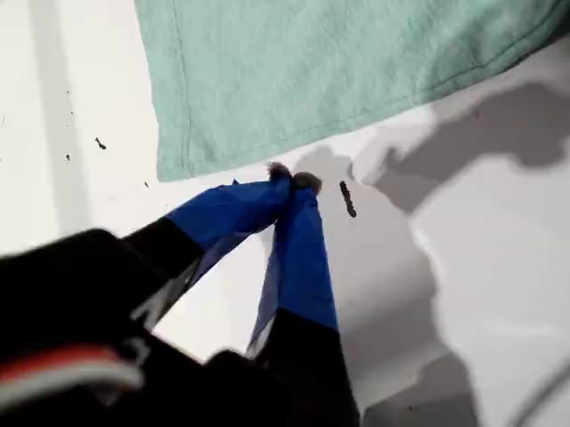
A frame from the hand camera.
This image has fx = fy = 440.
Prompt: Let me know whether pixel <34, 169> is farther from the camera than 120 mm. Return JSON.
Response: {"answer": true}

Prompt: Which one's further back, pixel <477, 234> or pixel <335, 234>? Return JSON.
Response: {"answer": "pixel <335, 234>"}

Prompt: distance from camera to pixel <501, 258>? Measure in millimeters. A rough figure will do. Return JSON.
Response: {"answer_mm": 166}

Prompt: Has pixel <481, 165> got more than 300 mm of space between it and the camera? Return JSON.
Response: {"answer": false}

Prompt: Could you estimate how far pixel <129, 46> is from the camera? Measure in millimeters. A rough figure will do. Return JSON.
Response: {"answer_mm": 237}

Prompt: distance pixel <477, 234> and pixel <501, 258>
Measure in millimeters. A rough figure will do. Return JSON.
Response: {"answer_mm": 12}

